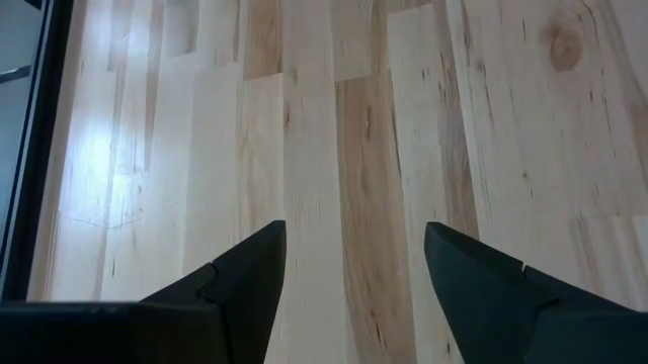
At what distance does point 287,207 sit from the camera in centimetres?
24.5

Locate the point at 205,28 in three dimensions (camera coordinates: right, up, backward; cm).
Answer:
(-11.6, 15.0, -31.1)

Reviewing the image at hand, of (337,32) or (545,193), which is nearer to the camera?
(545,193)

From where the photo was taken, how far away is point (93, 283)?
0.288m

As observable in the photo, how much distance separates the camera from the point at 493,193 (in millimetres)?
202

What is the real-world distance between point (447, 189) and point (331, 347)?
127 mm

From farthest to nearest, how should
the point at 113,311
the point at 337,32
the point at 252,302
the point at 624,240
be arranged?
the point at 337,32
the point at 624,240
the point at 252,302
the point at 113,311

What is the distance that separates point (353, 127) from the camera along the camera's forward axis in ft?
0.793

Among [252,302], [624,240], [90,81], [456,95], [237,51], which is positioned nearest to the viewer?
[252,302]

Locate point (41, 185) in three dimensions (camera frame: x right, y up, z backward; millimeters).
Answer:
(-294, 0, -334)

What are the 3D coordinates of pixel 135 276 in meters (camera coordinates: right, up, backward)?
(-0.162, -0.077, -0.276)

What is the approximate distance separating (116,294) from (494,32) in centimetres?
35.9

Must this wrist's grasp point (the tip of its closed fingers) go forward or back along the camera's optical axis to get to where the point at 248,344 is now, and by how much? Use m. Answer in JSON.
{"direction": "back", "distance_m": 0.036}

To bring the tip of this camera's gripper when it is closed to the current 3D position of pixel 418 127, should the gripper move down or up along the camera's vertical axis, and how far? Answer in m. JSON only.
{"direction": "up", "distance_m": 0.059}

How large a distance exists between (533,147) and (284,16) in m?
0.222

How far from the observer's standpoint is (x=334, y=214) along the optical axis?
232 mm

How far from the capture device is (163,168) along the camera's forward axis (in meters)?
0.291

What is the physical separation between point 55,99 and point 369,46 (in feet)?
1.142

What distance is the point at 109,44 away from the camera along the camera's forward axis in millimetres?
351

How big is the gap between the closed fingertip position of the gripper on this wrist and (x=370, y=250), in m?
0.114

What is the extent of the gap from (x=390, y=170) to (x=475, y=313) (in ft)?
0.516

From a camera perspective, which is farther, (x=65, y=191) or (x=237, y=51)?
(x=65, y=191)

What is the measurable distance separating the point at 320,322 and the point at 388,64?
0.190m

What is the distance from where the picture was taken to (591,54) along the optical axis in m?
0.201

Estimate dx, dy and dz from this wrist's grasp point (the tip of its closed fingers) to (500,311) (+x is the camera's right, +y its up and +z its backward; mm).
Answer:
(25, -7, 44)

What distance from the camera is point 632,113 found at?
18.8 centimetres
